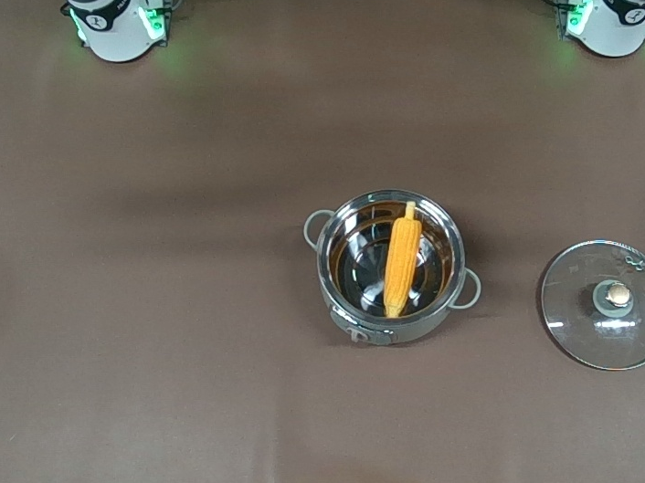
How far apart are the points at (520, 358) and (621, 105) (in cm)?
56.6
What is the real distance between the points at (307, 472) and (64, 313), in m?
0.525
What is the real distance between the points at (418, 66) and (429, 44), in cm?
5.7
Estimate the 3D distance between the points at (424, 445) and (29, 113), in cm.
101.7
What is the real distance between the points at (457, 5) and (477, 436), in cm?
88.9
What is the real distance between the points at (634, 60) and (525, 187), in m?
0.377
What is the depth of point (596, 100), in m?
1.221
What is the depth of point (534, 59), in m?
1.263
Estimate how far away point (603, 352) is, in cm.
104.2
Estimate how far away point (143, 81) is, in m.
1.260
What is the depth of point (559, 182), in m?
1.161
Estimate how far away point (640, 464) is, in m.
0.981
